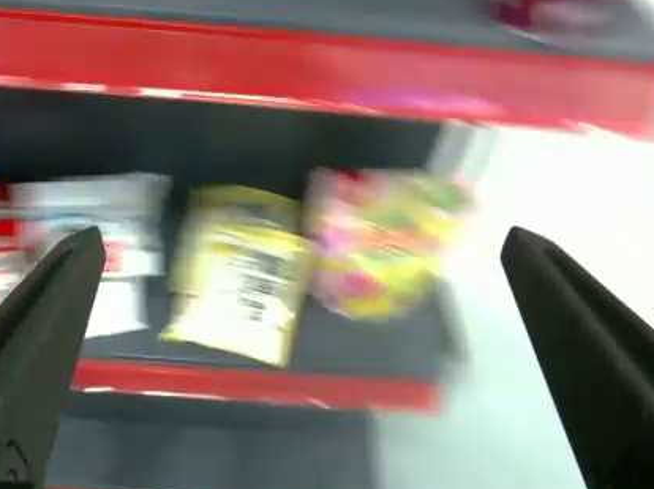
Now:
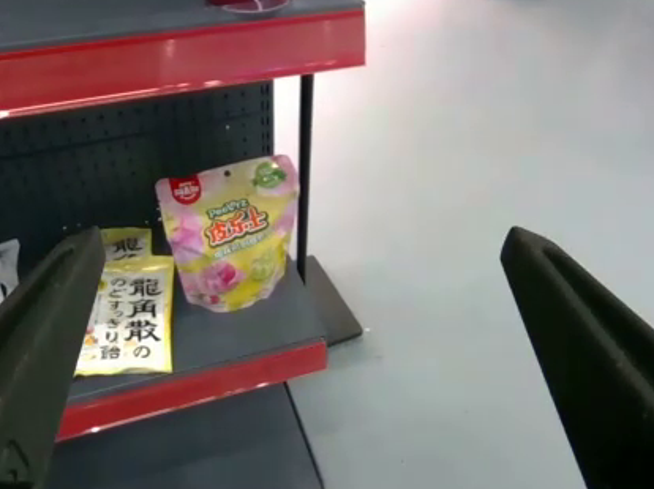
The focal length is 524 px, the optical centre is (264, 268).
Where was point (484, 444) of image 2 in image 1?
out of view
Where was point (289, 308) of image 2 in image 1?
[413, 335]
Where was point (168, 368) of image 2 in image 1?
[272, 358]
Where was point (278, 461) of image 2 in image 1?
[338, 460]
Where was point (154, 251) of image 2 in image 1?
[294, 229]
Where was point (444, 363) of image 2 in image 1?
[537, 419]
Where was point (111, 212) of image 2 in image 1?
[258, 175]
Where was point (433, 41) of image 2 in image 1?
hidden
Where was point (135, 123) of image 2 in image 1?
hidden
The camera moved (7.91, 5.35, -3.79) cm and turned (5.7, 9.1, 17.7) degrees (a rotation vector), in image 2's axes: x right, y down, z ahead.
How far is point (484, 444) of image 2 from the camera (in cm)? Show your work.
In image 1: out of view, so can't triangulate
Depth by eye ~ 114.3 cm
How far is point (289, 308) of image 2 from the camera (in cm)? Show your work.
In image 1: (413, 335)
Lens distortion: small
With the camera's turn undone = (413, 335) rotated by (-5.7, -9.1, -17.7) degrees = (350, 350)
Parallax in x = 350 - 289 = 61 px
Pixels from centre = 350 - 264 = 86 px
Depth = (focal length * move right - pixels from centre * move ahead) / parallax = (524 * 7.91 - 86 * (-3.79)) / 61 = (4144.84 - (-325.94)) / 61 = 4470.78 / 61 = 73.3 cm
